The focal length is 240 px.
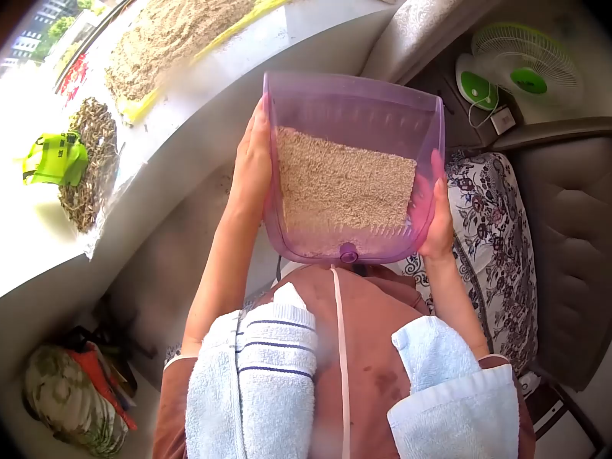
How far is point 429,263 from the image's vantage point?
1.062 ft

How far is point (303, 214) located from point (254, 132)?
138 mm

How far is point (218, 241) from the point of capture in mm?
260

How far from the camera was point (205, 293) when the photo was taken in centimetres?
26.5

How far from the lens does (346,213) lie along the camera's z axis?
0.347 meters

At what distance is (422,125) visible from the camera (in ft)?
0.971

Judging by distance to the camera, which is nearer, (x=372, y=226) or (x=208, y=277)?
(x=208, y=277)

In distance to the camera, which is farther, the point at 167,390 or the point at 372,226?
the point at 372,226

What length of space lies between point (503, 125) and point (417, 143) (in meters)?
0.834

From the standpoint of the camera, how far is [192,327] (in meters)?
0.263

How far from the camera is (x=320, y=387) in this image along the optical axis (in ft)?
0.515

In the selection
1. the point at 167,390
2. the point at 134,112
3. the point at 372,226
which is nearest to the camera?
the point at 167,390

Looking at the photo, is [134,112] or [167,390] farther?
[134,112]

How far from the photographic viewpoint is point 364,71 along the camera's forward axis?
89.0 cm

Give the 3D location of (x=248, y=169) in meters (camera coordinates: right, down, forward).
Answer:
(-0.063, -0.066, 0.248)

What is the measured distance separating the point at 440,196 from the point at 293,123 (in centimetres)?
22.2

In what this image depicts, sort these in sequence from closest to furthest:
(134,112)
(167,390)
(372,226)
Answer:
1. (167,390)
2. (372,226)
3. (134,112)

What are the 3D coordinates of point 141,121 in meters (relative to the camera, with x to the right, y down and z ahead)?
(-0.500, -0.334, 0.530)

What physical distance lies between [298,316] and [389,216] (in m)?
0.228

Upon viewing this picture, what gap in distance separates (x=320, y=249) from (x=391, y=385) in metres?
0.224

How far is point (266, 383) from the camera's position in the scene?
140 mm

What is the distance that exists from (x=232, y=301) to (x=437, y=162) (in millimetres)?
339

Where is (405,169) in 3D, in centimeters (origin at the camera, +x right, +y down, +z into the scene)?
(15.3, -9.4, 33.5)
